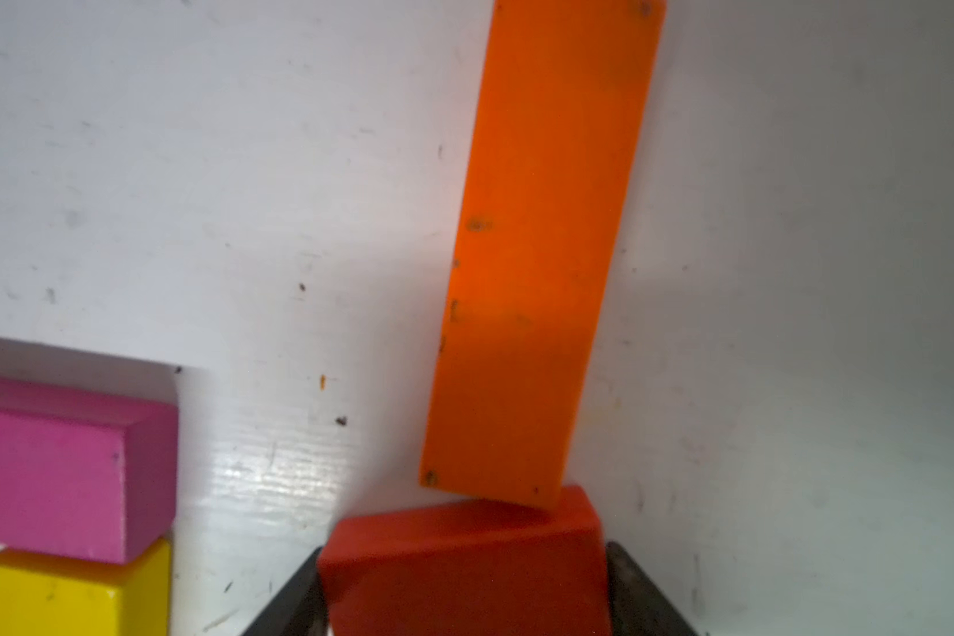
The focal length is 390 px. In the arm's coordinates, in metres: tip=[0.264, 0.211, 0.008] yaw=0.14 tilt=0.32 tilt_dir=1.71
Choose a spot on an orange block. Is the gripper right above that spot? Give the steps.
Orange block: pixel (542, 257)
Going straight down, the gripper lands at: (461, 565)
Error right in the picture ≈ 0.014 m
Error up in the picture ≈ 0.068 m
Picture right, in the arm's axes = (cos(yaw), sin(yaw)) = (cos(0.14), sin(0.14)) = (0.990, 0.140)
Picture up, in the arm's axes = (-sin(yaw), cos(yaw)) = (-0.140, 0.990)
Move = error right * picture right + error up * picture up = 0.014 * (0.990, 0.140) + 0.068 * (-0.140, 0.990) = (0.004, 0.069) m
Goal = tip + move = (0.264, 0.211) + (0.004, 0.069) = (0.268, 0.280) m
Length of the move = sqrt(0.004^2 + 0.069^2) = 0.069 m
Lined up (within 0.02 m)? 0.069 >= 0.02, so no
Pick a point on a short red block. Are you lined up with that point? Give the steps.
Short red block: pixel (464, 587)
Going straight down, the gripper lands at: (461, 565)
Error right in the picture ≈ 0.000 m
Error up in the picture ≈ 0.008 m, ignoring height (the point only appears below the landing spot because of the viewpoint)
Picture right, in the arm's axes = (cos(yaw), sin(yaw)) = (cos(0.14), sin(0.14)) = (0.990, 0.140)
Picture up, in the arm's axes = (-sin(yaw), cos(yaw)) = (-0.140, 0.990)
Move = error right * picture right + error up * picture up = 0.000 * (0.990, 0.140) + 0.008 * (-0.140, 0.990) = (-0.001, 0.008) m
Goal = tip + move = (0.264, 0.211) + (-0.001, 0.008) = (0.263, 0.219) m
Length of the move = sqrt((-0.001)^2 + 0.008^2) = 0.008 m
Lined up (within 0.02 m)? 0.008 < 0.02, so yes
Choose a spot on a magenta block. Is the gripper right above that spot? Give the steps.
Magenta block: pixel (26, 468)
Going straight down, the gripper lands at: (461, 565)
Error right in the picture ≈ -0.086 m
Error up in the picture ≈ 0.029 m
Picture right, in the arm's axes = (cos(yaw), sin(yaw)) = (cos(0.14), sin(0.14)) = (0.990, 0.140)
Picture up, in the arm's axes = (-sin(yaw), cos(yaw)) = (-0.140, 0.990)
Move = error right * picture right + error up * picture up = -0.086 * (0.990, 0.140) + 0.029 * (-0.140, 0.990) = (-0.089, 0.017) m
Goal = tip + move = (0.264, 0.211) + (-0.089, 0.017) = (0.175, 0.228) m
Length of the move = sqrt((-0.089)^2 + 0.017^2) = 0.091 m
Lined up (within 0.02 m)? 0.091 >= 0.02, so no
